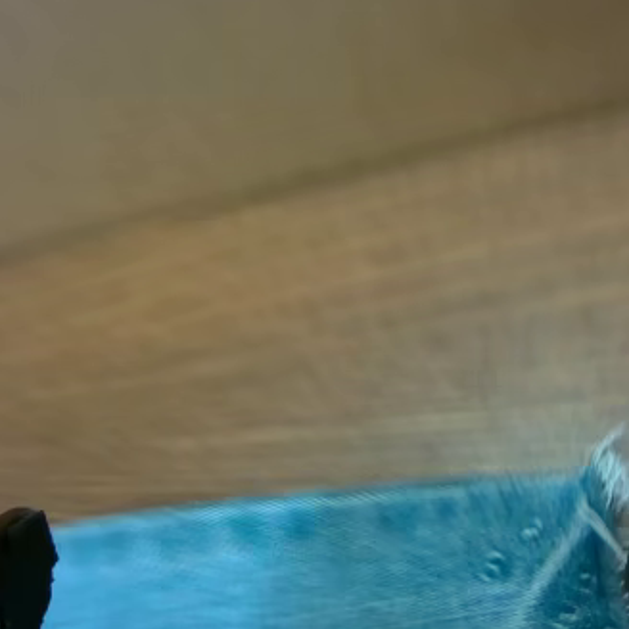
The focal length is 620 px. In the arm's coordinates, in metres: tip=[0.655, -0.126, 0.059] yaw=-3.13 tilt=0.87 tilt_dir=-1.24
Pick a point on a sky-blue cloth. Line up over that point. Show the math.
Sky-blue cloth: at (453, 570)
Going straight down, the gripper lands at: (433, 554)
Error right in the image ≈ 0.005 m
Error up in the image ≈ -0.004 m
Image right, in the arm's axes = (cos(yaw), sin(yaw)) = (cos(-3.13), sin(-3.13)) = (-1.000, -0.012)
Image up, in the arm's axes = (-sin(yaw), cos(yaw)) = (0.012, -1.000)
Move = error right × image right + error up × image up = 0.005 × (-1.000, -0.012) + (-0.004) × (0.012, -1.000) = (-0.005, 0.004) m
New position = tip + move = (0.655, -0.126) + (-0.005, 0.004) = (0.650, -0.122) m
Length of the move = √((-0.005)² + 0.004²) = 0.006 m
Lined up before the move (within 0.02 m)? 0.006 < 0.02, so yes
